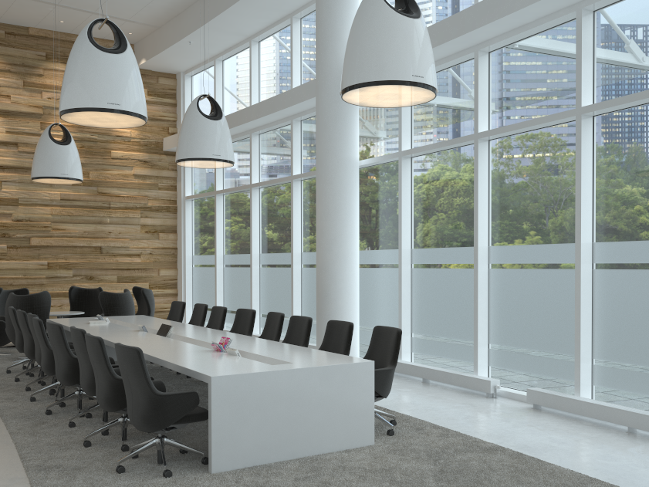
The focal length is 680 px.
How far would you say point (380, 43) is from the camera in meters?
5.88

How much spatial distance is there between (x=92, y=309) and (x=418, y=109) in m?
8.06

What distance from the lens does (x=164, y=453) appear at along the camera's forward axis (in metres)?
5.60

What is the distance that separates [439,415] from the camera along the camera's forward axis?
7.02 meters

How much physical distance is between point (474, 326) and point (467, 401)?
1.10 meters

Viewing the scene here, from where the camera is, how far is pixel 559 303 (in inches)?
295

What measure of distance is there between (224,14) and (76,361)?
25.9 feet

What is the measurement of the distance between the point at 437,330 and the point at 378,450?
3.89 meters

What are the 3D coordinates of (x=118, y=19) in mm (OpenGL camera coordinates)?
(-4301, 4666, -14636)

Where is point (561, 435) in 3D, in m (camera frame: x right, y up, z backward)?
(2.17, -1.76, -6.16)

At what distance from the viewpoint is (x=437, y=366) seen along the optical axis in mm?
9338

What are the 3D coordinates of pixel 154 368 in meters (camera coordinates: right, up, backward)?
(-2.56, -1.89, -10.29)

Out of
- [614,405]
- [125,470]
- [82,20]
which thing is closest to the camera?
[125,470]

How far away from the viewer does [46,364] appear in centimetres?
772

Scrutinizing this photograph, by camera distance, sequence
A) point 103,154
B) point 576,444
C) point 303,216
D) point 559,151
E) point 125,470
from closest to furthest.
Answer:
point 125,470
point 576,444
point 559,151
point 303,216
point 103,154

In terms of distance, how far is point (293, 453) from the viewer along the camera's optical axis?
542cm

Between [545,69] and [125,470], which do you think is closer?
[125,470]

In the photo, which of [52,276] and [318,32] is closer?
[318,32]

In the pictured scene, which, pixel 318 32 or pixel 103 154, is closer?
pixel 318 32

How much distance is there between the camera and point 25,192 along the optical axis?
14.9m

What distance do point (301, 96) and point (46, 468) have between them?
7.81 m

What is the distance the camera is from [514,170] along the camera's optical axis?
8.16 m

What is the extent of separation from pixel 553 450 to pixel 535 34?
4742mm
